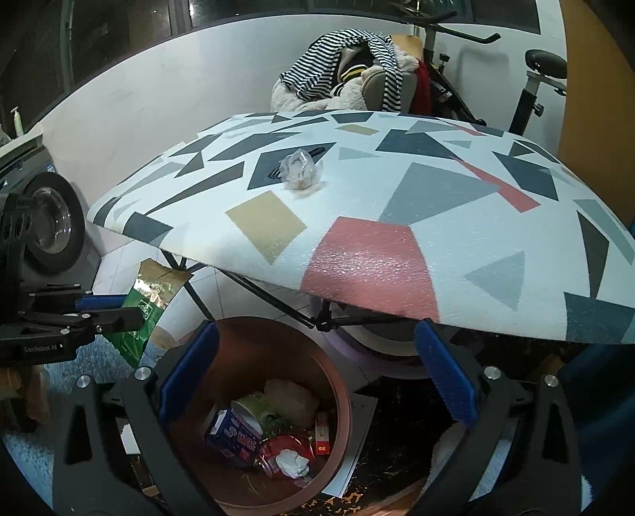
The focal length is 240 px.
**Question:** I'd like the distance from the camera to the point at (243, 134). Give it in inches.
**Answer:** 18.7

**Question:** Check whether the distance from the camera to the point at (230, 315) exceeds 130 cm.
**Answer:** no

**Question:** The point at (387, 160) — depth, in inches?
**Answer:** 10.5

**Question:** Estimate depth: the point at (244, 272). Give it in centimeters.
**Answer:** 16.9

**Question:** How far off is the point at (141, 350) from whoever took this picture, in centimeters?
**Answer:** 14.5

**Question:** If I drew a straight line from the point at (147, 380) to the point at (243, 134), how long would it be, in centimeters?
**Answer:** 52.8

